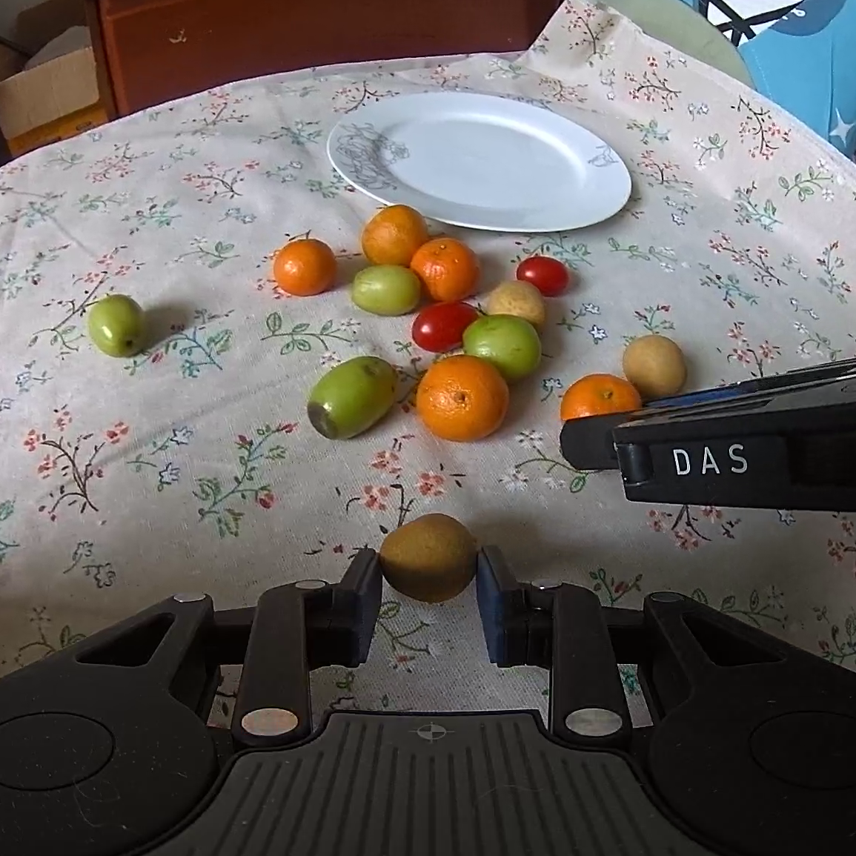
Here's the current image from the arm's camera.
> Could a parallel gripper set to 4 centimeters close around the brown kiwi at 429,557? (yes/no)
yes
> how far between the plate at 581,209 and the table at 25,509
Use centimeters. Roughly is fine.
33 centimeters
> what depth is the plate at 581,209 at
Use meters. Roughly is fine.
0.31 meters
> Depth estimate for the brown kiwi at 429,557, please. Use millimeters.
142 millimeters
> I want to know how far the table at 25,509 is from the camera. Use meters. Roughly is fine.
0.18 meters
